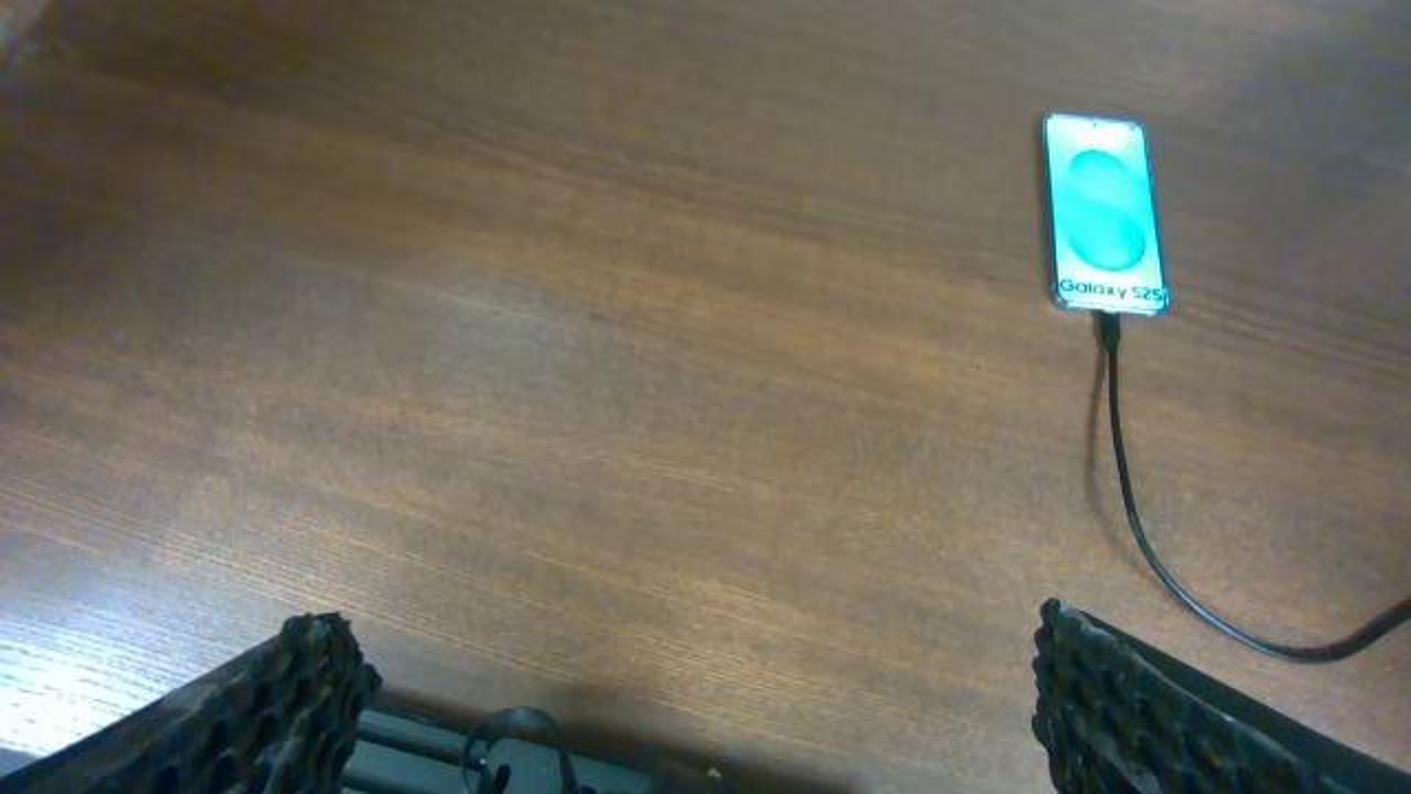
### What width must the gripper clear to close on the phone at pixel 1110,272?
7.0 centimetres

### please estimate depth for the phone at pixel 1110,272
45.2 centimetres

